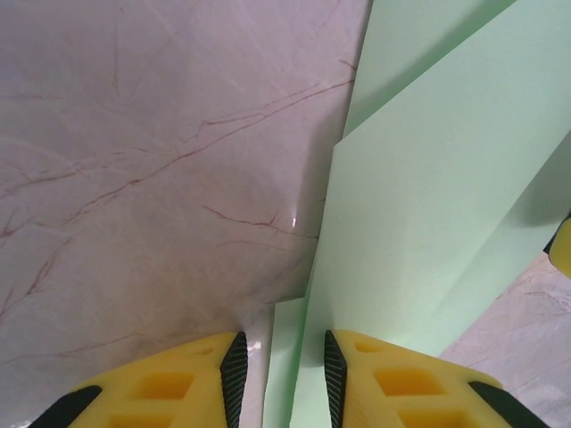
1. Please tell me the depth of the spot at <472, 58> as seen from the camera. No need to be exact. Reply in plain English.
About 9 cm.
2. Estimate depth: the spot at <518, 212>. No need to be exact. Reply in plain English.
The spot at <518, 212> sits about 13 cm away.
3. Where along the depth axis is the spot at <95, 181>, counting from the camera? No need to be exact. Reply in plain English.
It's 6 cm away.
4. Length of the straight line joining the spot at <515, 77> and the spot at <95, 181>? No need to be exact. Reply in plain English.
approx 11 cm
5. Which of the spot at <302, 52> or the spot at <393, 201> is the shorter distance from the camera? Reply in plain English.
I'd say the spot at <302, 52>.
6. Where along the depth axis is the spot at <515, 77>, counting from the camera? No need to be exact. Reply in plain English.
Roughly 10 cm.
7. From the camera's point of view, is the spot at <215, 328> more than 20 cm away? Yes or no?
no
